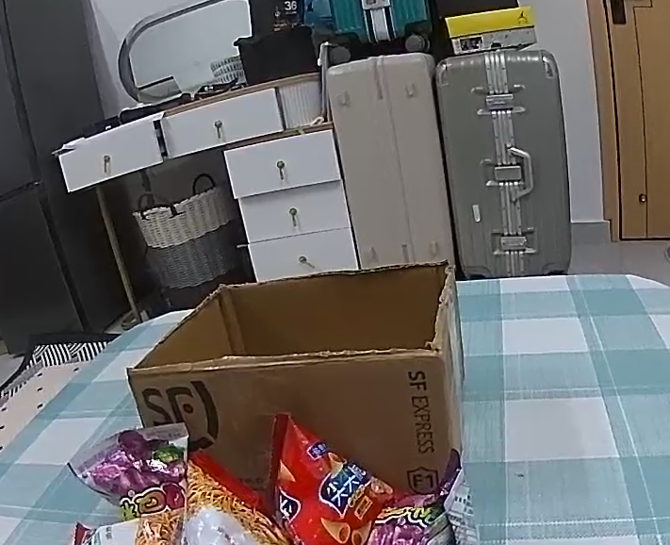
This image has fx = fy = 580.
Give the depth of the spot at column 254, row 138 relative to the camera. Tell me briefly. 5.8 ft or so.
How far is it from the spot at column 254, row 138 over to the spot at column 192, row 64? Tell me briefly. About 2.0 ft.
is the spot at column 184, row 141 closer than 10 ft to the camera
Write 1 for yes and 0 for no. 1
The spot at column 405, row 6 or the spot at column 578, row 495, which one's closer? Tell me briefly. Going with the spot at column 578, row 495.
